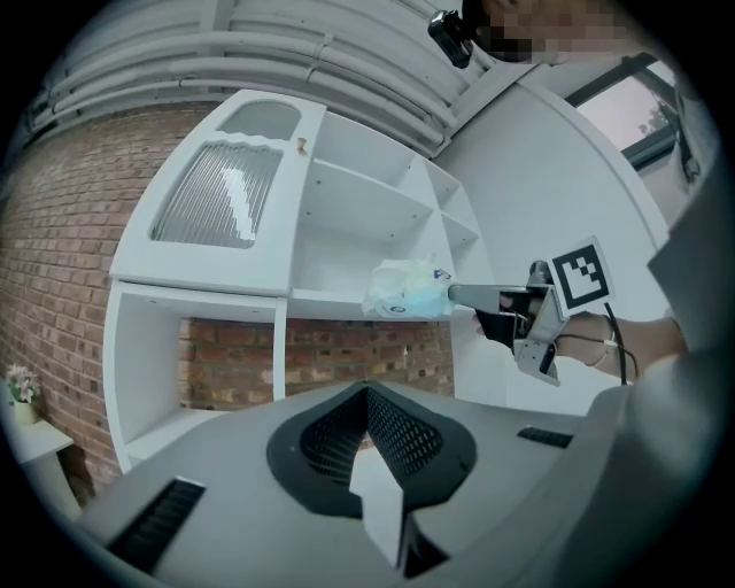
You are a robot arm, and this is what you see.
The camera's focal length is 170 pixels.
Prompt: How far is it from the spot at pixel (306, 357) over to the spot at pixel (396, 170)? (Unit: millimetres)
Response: roughly 802 mm

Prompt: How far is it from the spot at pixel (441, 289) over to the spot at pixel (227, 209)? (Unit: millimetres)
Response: roughly 343 mm

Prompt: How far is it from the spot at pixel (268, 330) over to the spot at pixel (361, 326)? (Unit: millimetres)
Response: roughly 313 mm

